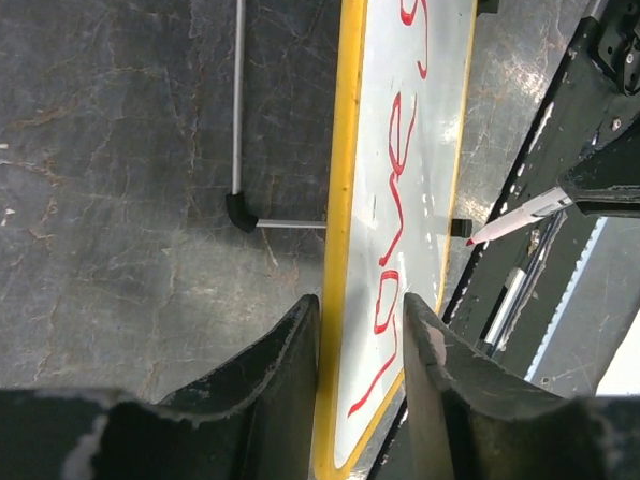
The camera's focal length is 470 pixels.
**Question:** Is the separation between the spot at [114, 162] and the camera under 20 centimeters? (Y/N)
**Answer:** N

